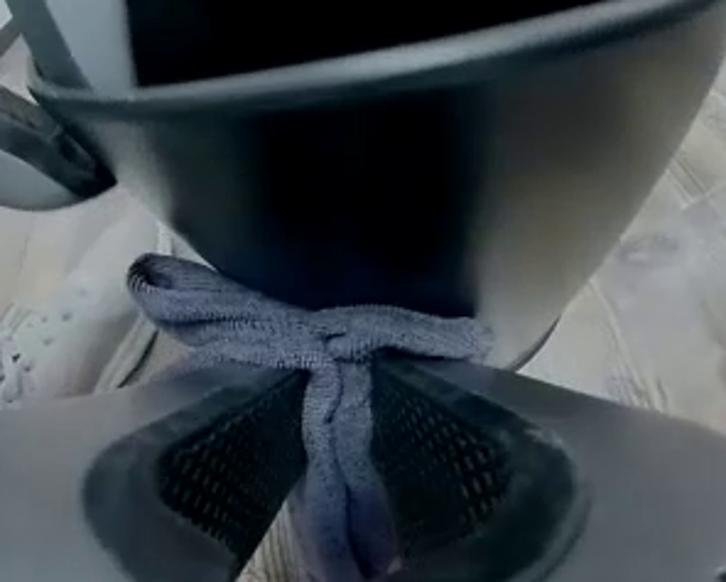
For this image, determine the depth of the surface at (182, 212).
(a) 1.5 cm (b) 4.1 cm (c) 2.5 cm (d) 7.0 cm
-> (d) 7.0 cm
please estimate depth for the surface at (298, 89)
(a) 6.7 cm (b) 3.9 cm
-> (b) 3.9 cm
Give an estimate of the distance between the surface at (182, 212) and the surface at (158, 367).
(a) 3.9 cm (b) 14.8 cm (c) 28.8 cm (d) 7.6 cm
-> (c) 28.8 cm
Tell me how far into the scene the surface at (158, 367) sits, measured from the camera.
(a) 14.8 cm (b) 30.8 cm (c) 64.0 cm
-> (b) 30.8 cm
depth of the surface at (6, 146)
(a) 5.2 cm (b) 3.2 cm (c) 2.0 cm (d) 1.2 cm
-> (a) 5.2 cm
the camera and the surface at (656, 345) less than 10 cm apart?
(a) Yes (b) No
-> (b) No
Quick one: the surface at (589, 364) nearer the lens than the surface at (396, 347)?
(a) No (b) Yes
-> (a) No
